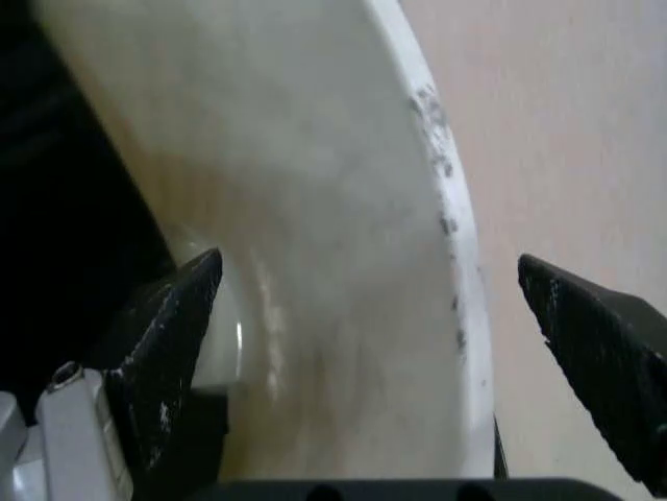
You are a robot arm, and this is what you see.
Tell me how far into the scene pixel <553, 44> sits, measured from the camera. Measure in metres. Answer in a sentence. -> Pixel <553, 44> is at a depth of 0.267 meters.
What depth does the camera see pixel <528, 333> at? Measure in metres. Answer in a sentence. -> Pixel <528, 333> sits 0.319 meters from the camera.
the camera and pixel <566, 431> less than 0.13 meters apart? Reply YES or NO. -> NO.
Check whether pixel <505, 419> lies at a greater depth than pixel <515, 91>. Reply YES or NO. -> YES.
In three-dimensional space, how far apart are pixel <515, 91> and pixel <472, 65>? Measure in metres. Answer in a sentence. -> In the real scene, pixel <515, 91> and pixel <472, 65> are separated by 0.054 meters, point to point.
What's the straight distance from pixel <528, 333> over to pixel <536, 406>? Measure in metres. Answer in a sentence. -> The distance separating pixel <528, 333> and pixel <536, 406> is roughly 0.054 meters.
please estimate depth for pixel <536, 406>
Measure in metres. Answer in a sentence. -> In this image, the depth of pixel <536, 406> is roughly 0.322 meters.
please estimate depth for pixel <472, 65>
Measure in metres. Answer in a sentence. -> From the lens, pixel <472, 65> is about 0.336 meters away.
